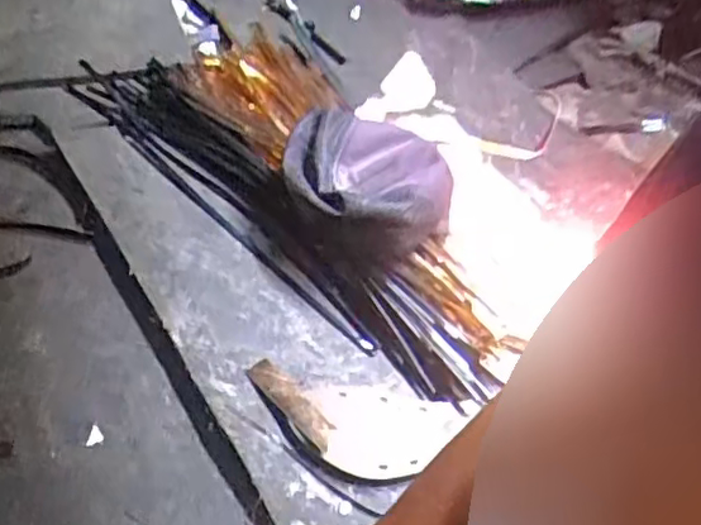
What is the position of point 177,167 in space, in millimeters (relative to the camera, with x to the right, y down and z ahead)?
(-193, -105, 829)

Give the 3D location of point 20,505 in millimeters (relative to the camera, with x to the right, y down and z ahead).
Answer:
(-271, 199, 579)

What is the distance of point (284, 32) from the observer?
1.056 m

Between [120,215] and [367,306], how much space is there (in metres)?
0.277

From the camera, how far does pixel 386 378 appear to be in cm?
73.3

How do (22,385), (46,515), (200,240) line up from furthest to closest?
1. (200,240)
2. (22,385)
3. (46,515)

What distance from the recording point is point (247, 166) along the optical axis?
85.7 centimetres

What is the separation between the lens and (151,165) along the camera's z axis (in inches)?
32.70

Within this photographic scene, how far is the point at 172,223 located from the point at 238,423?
24.8cm

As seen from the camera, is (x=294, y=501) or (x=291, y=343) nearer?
(x=294, y=501)

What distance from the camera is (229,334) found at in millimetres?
716

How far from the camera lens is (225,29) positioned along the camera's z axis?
3.400 ft

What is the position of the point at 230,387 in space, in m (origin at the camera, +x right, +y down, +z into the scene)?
(-0.111, 0.116, 0.676)

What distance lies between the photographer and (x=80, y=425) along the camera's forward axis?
638 millimetres

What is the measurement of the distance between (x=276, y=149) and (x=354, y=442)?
1.211ft

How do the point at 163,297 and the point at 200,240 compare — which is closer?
the point at 163,297

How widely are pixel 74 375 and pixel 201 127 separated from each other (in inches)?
13.92

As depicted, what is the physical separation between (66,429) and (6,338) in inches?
4.21

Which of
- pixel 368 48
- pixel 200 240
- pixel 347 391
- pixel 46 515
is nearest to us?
pixel 46 515

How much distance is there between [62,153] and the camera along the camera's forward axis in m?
0.816

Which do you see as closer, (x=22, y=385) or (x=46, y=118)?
(x=22, y=385)

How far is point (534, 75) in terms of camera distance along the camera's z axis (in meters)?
1.135

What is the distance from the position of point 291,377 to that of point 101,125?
0.378m
